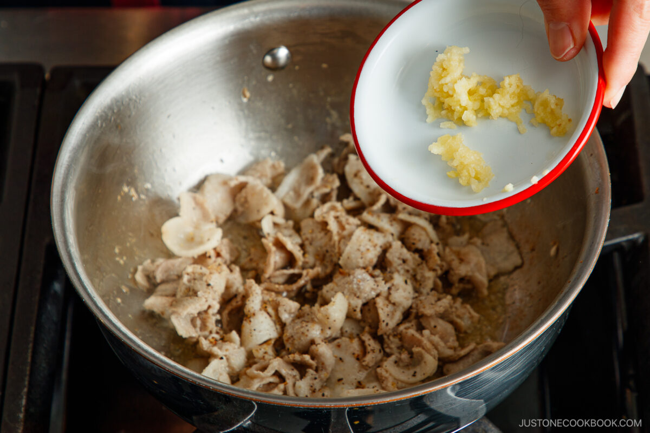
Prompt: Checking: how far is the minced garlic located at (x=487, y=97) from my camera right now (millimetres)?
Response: 278 mm

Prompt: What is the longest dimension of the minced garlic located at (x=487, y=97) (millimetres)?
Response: 50 mm

